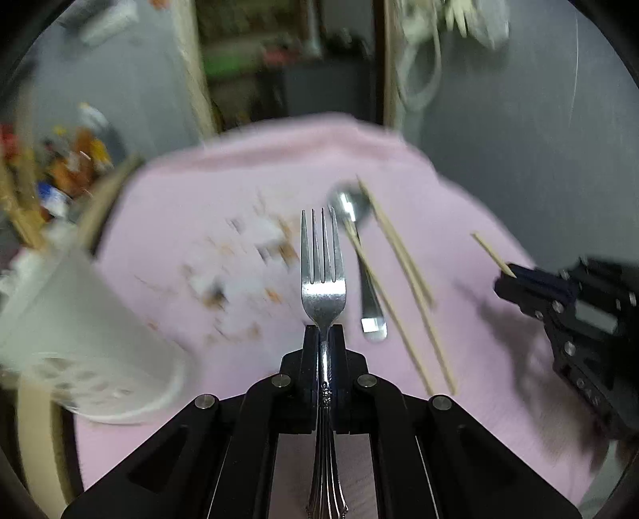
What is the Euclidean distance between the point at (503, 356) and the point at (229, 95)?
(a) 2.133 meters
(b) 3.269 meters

(a)

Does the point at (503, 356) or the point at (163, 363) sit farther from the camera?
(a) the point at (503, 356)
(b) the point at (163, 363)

(a)

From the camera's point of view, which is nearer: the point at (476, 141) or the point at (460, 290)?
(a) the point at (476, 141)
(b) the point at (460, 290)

(b)

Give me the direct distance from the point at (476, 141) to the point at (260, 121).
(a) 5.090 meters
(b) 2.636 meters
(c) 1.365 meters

(c)

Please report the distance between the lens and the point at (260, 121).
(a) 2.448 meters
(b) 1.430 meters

(b)

